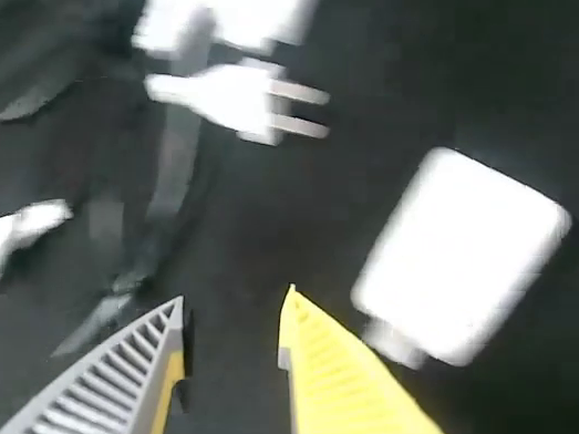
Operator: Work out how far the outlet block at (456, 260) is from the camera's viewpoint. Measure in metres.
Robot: Roughly 0.149 metres.
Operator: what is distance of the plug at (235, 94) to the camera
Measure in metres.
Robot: It's 0.180 metres away.
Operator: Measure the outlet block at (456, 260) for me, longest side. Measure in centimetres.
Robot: Somewhere around 6.3 centimetres.
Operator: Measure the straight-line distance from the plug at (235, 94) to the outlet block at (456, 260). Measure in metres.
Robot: About 0.093 metres, straight-line.
